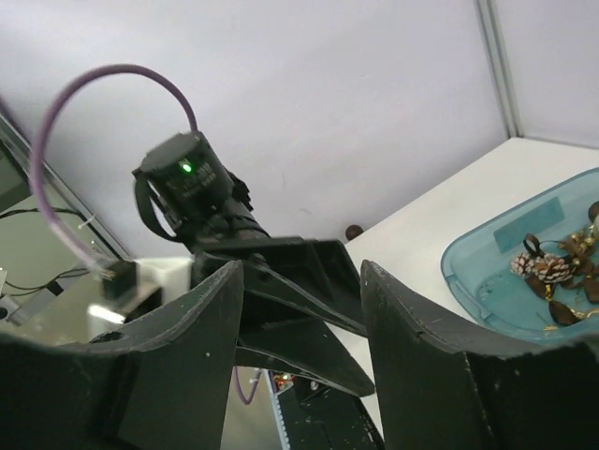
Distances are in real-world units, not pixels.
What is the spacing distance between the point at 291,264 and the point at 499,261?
0.523 meters

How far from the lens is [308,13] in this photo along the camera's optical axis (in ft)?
2.521

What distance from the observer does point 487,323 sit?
476mm

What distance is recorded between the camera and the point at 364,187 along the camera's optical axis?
0.954 meters

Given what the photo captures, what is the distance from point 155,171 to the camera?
263 millimetres

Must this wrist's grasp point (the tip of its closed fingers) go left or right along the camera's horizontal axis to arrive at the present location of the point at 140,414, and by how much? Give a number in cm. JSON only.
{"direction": "left", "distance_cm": 2.6}

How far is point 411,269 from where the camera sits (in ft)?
2.463

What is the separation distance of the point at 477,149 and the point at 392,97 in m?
0.303

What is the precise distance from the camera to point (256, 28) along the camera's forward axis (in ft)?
2.469

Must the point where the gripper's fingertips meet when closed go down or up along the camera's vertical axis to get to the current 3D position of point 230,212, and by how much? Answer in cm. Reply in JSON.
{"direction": "up", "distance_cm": 2.9}

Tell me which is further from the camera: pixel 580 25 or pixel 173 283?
pixel 580 25

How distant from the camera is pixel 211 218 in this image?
0.944 feet

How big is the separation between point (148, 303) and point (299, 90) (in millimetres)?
702

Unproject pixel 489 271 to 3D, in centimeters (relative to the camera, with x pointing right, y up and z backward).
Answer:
(32.5, -7.7, -63.8)

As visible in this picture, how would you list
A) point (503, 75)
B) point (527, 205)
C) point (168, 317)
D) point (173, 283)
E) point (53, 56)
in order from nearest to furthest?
point (168, 317)
point (173, 283)
point (527, 205)
point (53, 56)
point (503, 75)

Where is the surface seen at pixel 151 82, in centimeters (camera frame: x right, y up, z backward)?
(-30.9, 29.2, -73.6)

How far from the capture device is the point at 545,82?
0.832 metres

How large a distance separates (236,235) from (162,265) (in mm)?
61

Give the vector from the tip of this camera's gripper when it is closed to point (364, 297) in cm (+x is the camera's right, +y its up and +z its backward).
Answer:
(2.3, -0.9, 1.5)

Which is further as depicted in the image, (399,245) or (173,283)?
(399,245)

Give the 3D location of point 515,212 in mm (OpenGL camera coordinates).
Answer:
(362, 26, -621)

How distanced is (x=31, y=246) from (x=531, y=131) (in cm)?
120.6

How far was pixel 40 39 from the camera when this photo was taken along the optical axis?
2.169 ft

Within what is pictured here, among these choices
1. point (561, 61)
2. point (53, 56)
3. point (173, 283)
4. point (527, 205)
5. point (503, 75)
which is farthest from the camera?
point (503, 75)

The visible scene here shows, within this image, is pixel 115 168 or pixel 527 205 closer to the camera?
pixel 527 205

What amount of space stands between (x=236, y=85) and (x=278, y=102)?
9.8 centimetres

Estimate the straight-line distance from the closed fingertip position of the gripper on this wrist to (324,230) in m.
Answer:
0.820
